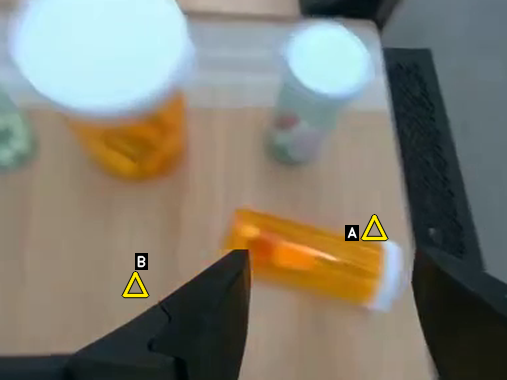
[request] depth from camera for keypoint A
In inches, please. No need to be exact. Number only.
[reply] 7
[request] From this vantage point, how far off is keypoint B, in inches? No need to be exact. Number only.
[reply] 6
